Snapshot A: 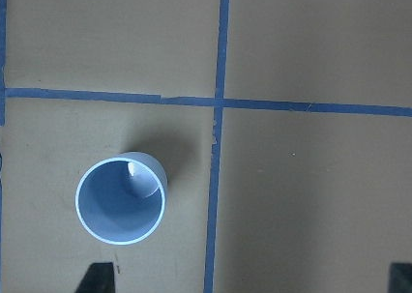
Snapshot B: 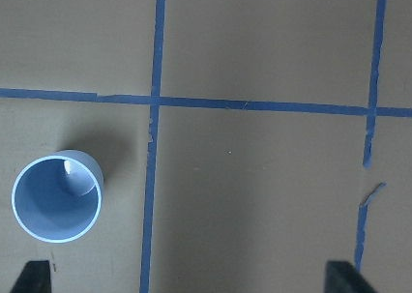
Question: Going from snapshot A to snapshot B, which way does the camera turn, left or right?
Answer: Right.

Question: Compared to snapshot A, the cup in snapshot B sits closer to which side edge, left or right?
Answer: Left.

